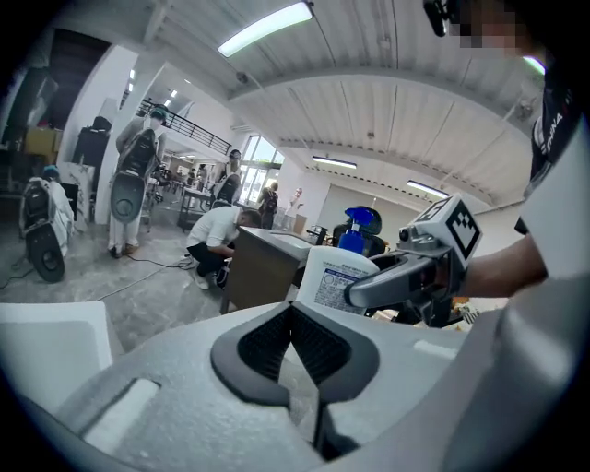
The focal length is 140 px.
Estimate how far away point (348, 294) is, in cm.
12.5
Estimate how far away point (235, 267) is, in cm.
91.3
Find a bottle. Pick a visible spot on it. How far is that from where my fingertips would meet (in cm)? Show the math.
Where the fingertips would meet: pixel (301, 298), depth ≈ 11.0 cm
Bottle: pixel (333, 267), depth ≈ 14.3 cm
Forward = object depth − fingertip depth = 14.3 − 11.0 = 3.3 cm
Right of the fingertips ≈ 3.6 cm
Down from the fingertips ≈ -1.8 cm
Total distance = √(forward² + right² + down²) = √(3.3² + 3.6² + (-1.8)²) = 5.2 cm
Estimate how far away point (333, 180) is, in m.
4.83
